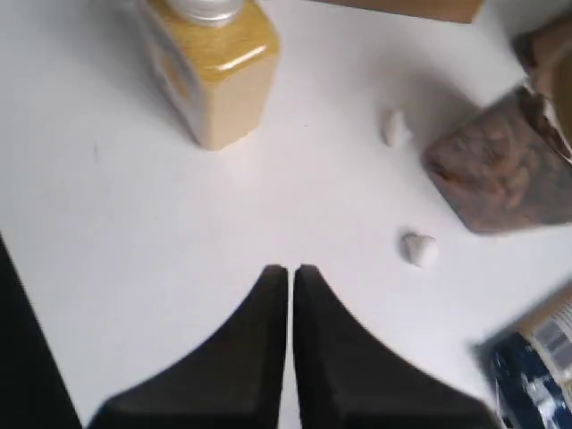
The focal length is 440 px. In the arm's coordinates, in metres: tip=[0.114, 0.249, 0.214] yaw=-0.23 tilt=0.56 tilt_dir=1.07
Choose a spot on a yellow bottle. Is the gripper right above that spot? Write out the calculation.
Yellow bottle: at (210, 71)
Going straight down, the gripper lands at: (233, 290)
Error right in the image: about -0.025 m
Error up in the image: about 0.123 m
Image right, in the arm's axes = (cos(yaw), sin(yaw)) = (cos(-0.23), sin(-0.23)) = (0.974, -0.228)
Image up, in the arm's axes = (-sin(yaw), cos(yaw)) = (0.228, 0.974)
Move = error right * image right + error up * image up = -0.025 * (0.974, -0.228) + 0.123 * (0.228, 0.974) = (0.004, 0.126) m
Target = tip + move = (0.114, 0.249) + (0.004, 0.126) = (0.118, 0.375) m
Length of the move = sqrt(0.004^2 + 0.126^2) = 0.126 m
Lined up (within 0.02 m)? 0.126 >= 0.02, so no
